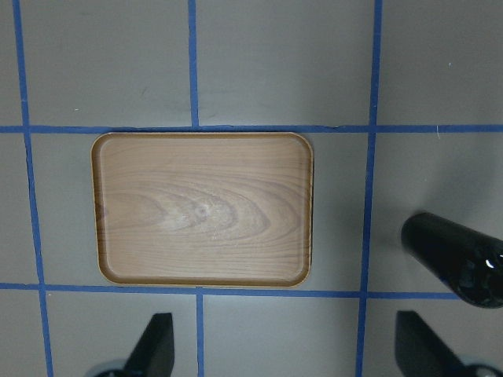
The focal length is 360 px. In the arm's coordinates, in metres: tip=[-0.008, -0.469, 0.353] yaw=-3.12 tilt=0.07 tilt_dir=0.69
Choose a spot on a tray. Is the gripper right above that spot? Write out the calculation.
Tray: at (203, 208)
Going straight down, the gripper lands at: (276, 192)
Error right in the picture ≈ -0.105 m
Error up in the picture ≈ -0.024 m
Picture right, in the arm's axes = (cos(yaw), sin(yaw)) = (cos(-3.12), sin(-3.12)) = (-1.000, -0.022)
Picture up, in the arm's axes = (-sin(yaw), cos(yaw)) = (0.022, -1.000)
Move = error right × picture right + error up × picture up = -0.105 × (-1.000, -0.022) + (-0.024) × (0.022, -1.000) = (0.104, 0.026) m
Goal = tip + move = (-0.008, -0.469) + (0.104, 0.026) = (0.096, -0.443) m
Distance to move = √(0.104² + 0.026²) = 0.107 m
Lined up (within 0.02 m)? 0.107 ≥ 0.02, so no
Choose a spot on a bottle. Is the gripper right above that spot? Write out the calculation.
Bottle: at (456, 259)
Going straight down, the gripper lands at: (276, 192)
Error right in the picture ≈ 0.184 m
Error up in the picture ≈ -0.049 m
Picture right, in the arm's axes = (cos(yaw), sin(yaw)) = (cos(-3.12), sin(-3.12)) = (-1.000, -0.022)
Picture up, in the arm's axes = (-sin(yaw), cos(yaw)) = (0.022, -1.000)
Move = error right × picture right + error up × picture up = 0.184 × (-1.000, -0.022) + (-0.049) × (0.022, -1.000) = (-0.185, 0.045) m
Goal = tip + move = (-0.008, -0.469) + (-0.185, 0.045) = (-0.193, -0.424) m
Distance to move = √((-0.185)² + 0.045²) = 0.190 m
Lined up (within 0.02 m)? 0.190 ≥ 0.02, so no
